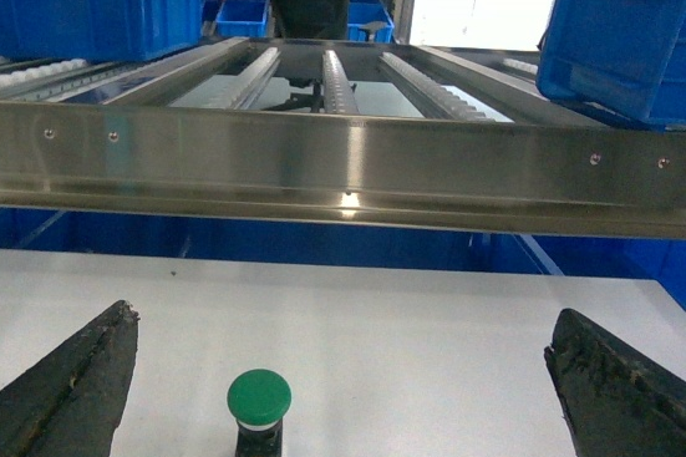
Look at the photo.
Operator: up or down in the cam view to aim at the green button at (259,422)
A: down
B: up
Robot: A
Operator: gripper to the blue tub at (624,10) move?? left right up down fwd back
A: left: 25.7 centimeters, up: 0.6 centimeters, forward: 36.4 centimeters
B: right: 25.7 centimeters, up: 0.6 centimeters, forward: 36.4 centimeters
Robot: B
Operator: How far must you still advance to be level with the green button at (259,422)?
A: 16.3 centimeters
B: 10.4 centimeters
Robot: B
